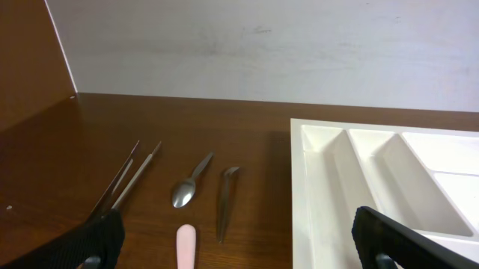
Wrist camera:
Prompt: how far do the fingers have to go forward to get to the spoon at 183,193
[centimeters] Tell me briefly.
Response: Along the tool axis, the spoon at 183,193 sits beyond the tool tip by 19.3 centimeters.

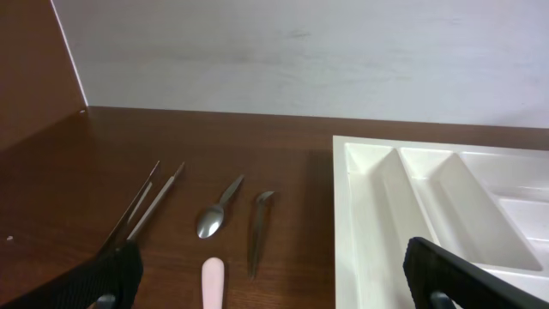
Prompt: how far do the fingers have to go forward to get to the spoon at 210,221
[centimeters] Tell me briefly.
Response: Along the tool axis, the spoon at 210,221 sits beyond the tool tip by 19.4 centimeters.

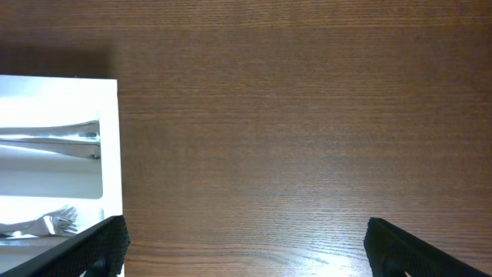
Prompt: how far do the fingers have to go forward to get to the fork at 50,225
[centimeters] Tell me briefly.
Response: Along the tool axis, the fork at 50,225 sits beyond the tool tip by 14.6 centimeters.

